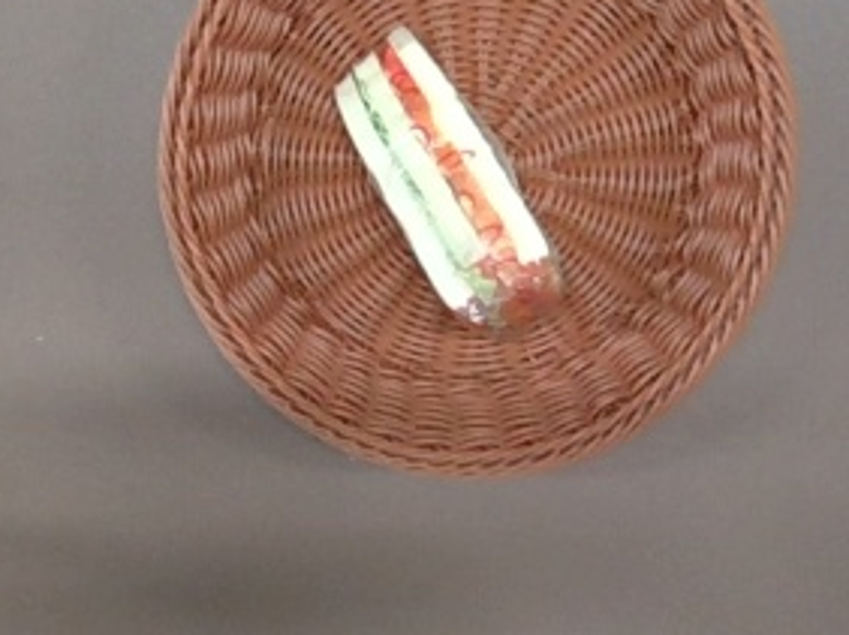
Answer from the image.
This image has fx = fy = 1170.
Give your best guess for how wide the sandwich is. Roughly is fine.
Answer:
about 5 cm
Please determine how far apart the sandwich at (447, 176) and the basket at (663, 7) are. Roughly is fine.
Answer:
about 15 cm
